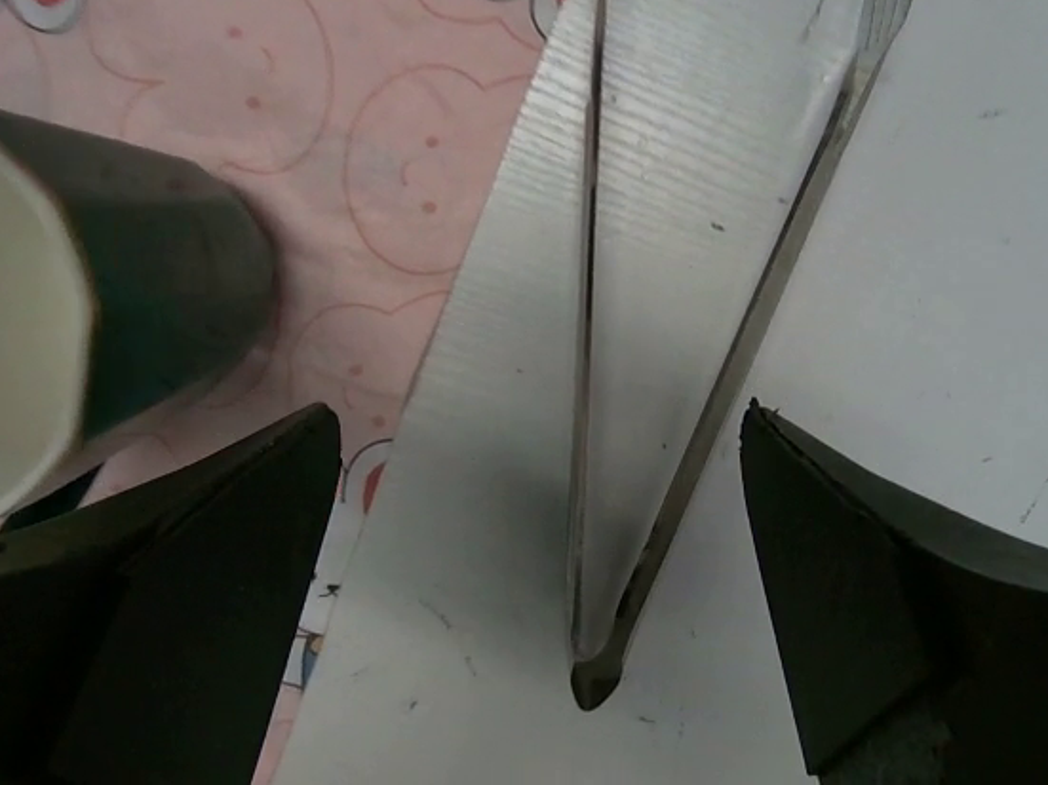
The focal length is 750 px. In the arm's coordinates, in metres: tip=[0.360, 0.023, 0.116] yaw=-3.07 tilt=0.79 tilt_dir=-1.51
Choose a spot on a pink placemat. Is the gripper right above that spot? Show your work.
Pink placemat: at (324, 35)
Spot straight below the gripper: (551, 361)
Error right in the picture ≈ -0.069 m
Error up in the picture ≈ 0.101 m
Picture right, in the arm's axes = (cos(yaw), sin(yaw)) = (cos(-3.07), sin(-3.07)) = (-0.997, -0.072)
Picture up, in the arm's axes = (-sin(yaw), cos(yaw)) = (0.072, -0.997)
Move = error right × picture right + error up × picture up = -0.069 × (-0.997, -0.072) + 0.101 × (0.072, -0.997) = (0.076, -0.096) m
Target = tip + move = (0.360, 0.023) + (0.076, -0.096) = (0.436, -0.073) m
Distance to move = √(0.076² + (-0.096)²) = 0.122 m
Lined up (within 0.02 m)? 0.122 ≥ 0.02, so no
